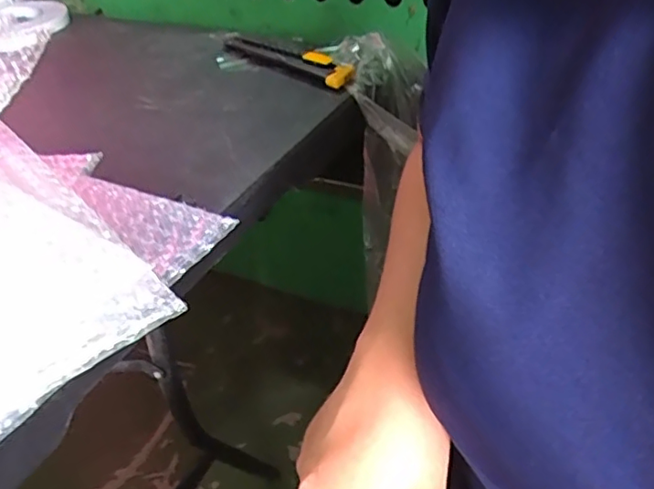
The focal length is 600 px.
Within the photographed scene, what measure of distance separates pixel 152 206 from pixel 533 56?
20.9cm

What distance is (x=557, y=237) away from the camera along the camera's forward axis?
210 mm

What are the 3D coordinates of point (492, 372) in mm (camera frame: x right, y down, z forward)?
(61, 47, 221)

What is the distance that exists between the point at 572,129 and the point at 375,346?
15.9 cm

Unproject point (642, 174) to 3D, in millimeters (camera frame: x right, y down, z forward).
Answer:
(97, -22, 185)

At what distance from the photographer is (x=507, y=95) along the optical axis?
22.9cm

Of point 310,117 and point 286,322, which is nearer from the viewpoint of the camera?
point 310,117

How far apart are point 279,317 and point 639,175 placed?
3.690ft

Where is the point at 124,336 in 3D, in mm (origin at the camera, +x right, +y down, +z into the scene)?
(-82, 37, 242)

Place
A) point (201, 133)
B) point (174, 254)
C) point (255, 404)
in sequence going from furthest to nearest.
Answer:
1. point (255, 404)
2. point (201, 133)
3. point (174, 254)

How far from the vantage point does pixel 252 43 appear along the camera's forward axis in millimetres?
625

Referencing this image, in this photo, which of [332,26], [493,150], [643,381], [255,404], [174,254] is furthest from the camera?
[255,404]

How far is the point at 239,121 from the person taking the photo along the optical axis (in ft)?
1.60

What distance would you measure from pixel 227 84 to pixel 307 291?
81.9 cm

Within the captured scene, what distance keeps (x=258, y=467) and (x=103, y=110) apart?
0.61 meters

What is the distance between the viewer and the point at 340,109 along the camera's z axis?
0.50 m

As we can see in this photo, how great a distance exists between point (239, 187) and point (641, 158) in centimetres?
26.5

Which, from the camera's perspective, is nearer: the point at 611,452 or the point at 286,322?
the point at 611,452

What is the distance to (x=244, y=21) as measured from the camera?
87.1cm

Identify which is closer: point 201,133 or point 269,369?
point 201,133

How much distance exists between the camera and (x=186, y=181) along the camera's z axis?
0.41 metres

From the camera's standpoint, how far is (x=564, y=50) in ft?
0.69

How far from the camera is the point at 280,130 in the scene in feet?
1.54
